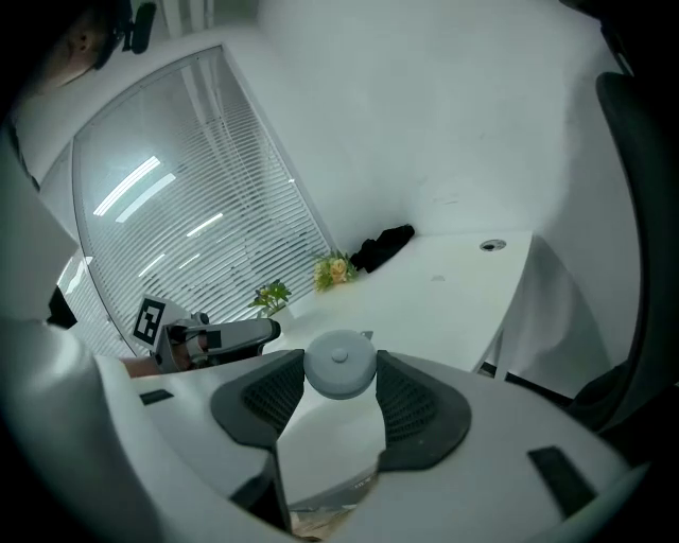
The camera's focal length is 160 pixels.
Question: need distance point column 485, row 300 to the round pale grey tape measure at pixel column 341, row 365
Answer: approx 25.3 cm

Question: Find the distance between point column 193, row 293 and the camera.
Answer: 51.0 cm, roughly.

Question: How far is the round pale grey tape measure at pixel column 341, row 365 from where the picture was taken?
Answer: The camera is 9.9 cm from the round pale grey tape measure at pixel column 341, row 365.

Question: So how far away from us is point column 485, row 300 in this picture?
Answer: 20.3 cm.

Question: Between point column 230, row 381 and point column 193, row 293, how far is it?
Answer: It comes to 70.0 cm.

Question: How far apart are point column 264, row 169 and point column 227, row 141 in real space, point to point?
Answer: Approximately 22.1 cm.

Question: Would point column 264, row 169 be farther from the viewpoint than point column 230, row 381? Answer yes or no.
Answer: yes

